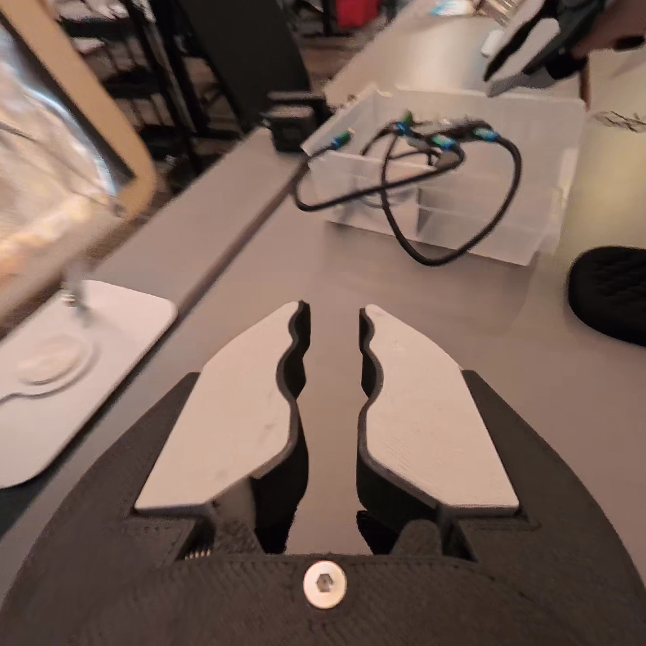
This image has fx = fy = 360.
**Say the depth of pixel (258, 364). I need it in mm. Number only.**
97

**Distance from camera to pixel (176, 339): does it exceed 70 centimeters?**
no

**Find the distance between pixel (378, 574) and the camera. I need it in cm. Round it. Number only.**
5

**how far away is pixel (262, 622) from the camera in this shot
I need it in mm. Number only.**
46

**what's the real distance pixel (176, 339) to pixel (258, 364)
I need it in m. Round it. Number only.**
0.33

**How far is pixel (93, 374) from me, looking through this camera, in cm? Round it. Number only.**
37

